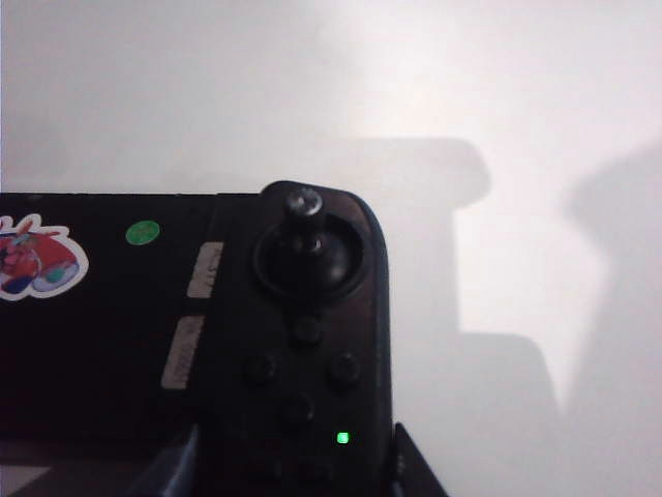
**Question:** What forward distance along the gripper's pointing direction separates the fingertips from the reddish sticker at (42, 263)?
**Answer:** Still 51 millimetres.

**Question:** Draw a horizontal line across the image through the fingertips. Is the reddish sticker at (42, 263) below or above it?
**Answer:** In the image, the reddish sticker at (42, 263) is above the fingertips.

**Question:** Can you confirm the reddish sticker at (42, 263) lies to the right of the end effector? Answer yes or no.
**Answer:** No

